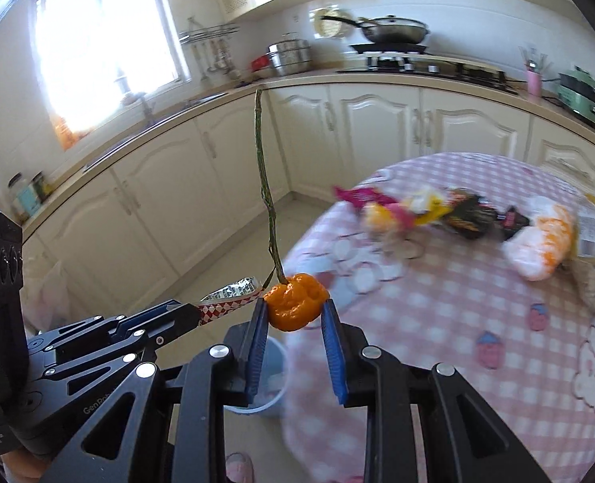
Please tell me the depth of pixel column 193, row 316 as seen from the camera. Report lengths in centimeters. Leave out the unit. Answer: 14.9
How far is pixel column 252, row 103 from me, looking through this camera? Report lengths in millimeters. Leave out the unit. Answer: 1129
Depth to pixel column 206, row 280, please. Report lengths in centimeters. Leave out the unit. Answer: 125.5
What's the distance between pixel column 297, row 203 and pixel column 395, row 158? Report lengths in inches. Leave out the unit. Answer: 31.5
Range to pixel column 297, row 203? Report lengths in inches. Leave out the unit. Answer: 63.8
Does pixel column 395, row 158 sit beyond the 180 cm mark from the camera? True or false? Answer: false
